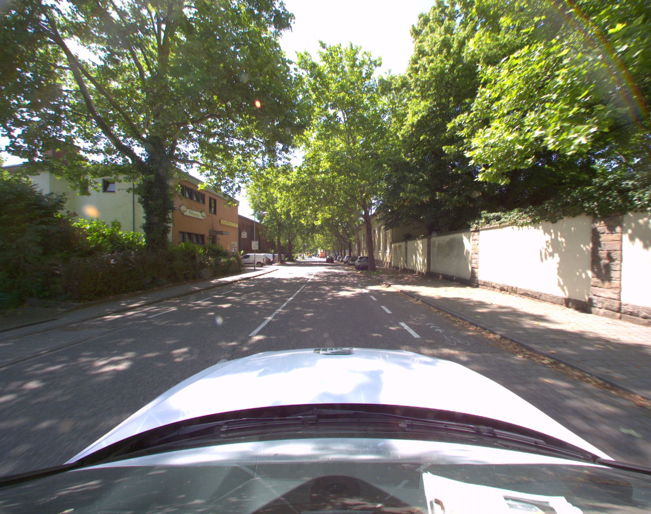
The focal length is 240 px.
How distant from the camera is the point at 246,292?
34.4 feet

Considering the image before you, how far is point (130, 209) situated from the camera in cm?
1658

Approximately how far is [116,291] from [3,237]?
11.7 ft

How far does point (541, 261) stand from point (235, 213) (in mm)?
27329

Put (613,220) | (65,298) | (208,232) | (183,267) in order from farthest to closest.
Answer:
(208,232) > (183,267) > (65,298) > (613,220)

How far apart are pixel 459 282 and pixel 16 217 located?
17.7 metres

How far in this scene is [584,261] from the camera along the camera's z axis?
6010 millimetres

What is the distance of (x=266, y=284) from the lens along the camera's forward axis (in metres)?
13.4

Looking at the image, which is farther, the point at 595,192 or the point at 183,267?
the point at 183,267

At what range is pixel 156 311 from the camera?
22.3ft

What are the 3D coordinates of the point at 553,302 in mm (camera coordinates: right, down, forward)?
(6305, 1303, 6870)

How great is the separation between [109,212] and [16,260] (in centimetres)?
1011

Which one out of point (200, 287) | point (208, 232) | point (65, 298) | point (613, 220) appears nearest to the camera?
point (613, 220)

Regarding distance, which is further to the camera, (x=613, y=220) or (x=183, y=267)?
(x=183, y=267)

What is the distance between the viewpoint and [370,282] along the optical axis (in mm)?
14113

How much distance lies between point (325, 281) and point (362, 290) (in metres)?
4.13

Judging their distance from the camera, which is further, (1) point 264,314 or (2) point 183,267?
(2) point 183,267

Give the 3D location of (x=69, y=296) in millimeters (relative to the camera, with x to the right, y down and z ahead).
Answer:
(-7984, 1227, 7477)

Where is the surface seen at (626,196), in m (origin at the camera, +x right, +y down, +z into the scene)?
(6.08, -1.20, 5.00)

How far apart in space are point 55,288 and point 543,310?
556 inches

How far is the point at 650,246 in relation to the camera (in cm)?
471

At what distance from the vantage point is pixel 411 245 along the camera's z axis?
20.5m

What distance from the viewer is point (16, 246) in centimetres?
764
